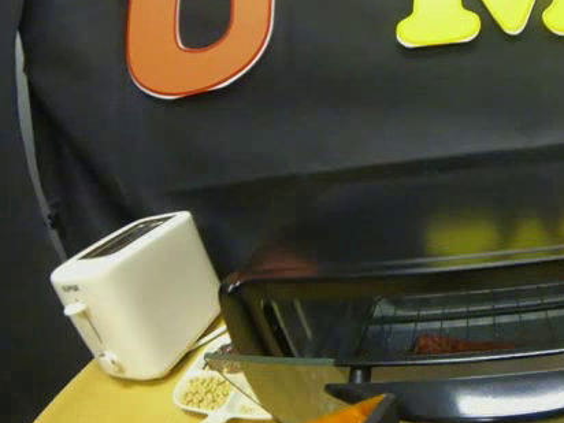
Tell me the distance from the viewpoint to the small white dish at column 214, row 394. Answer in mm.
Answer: 409 millimetres
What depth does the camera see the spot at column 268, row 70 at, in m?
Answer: 0.576 metres
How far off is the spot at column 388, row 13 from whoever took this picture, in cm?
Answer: 50.2 centimetres
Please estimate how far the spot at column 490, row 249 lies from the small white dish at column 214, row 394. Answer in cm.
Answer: 33.8 centimetres
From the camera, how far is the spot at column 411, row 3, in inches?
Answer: 19.2 inches
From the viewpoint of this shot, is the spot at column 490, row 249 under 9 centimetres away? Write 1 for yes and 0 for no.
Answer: 0
